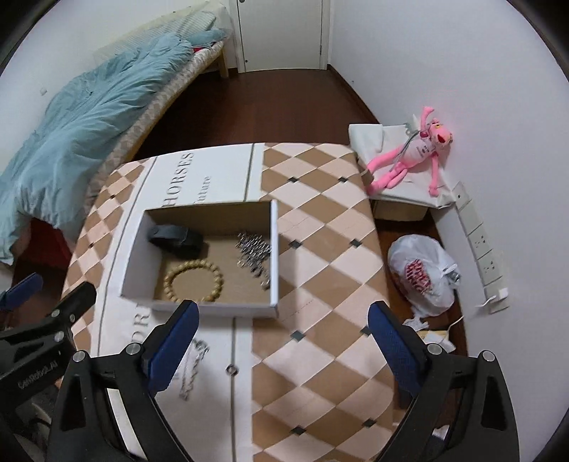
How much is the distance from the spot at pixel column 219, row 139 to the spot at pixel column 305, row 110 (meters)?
Around 0.618 meters, point to point.
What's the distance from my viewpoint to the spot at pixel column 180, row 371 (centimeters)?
Estimated at 21.6 centimeters.
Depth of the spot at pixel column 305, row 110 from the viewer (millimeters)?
1294 millimeters or so.
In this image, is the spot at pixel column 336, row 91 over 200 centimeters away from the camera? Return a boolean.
False
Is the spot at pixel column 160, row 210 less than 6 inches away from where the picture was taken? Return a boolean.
False
